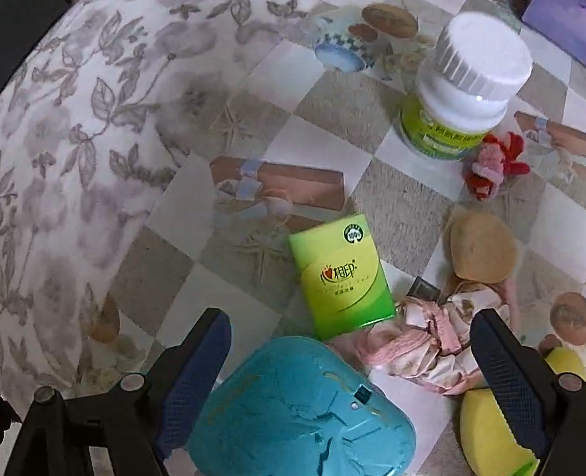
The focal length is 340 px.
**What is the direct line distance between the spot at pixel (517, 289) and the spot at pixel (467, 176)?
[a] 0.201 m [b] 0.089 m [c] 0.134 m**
[b] 0.089 m

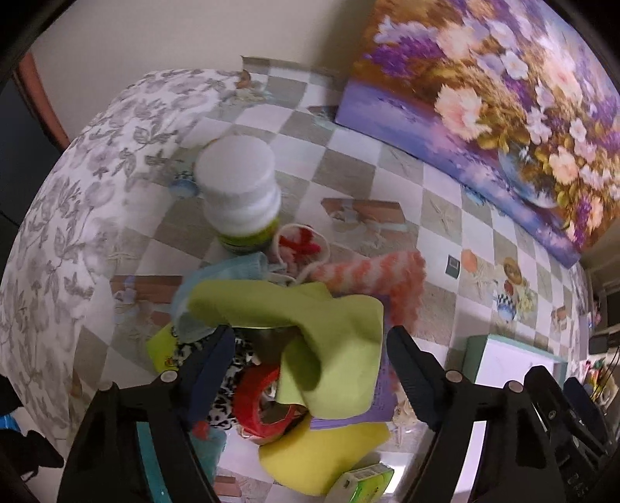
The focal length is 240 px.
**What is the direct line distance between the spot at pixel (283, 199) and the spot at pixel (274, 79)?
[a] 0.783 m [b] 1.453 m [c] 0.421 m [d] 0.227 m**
[d] 0.227 m

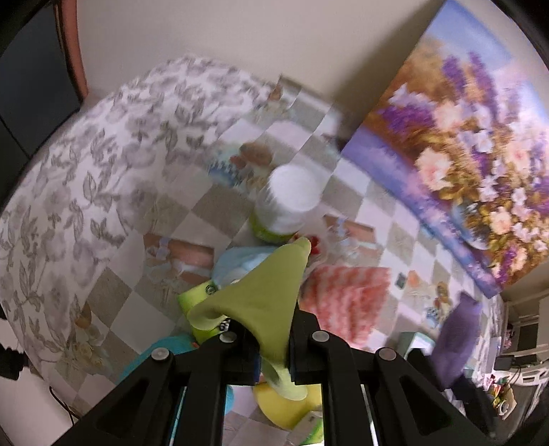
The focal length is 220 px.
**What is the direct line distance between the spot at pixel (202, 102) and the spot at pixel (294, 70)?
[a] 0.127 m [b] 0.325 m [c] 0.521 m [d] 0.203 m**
[d] 0.203 m

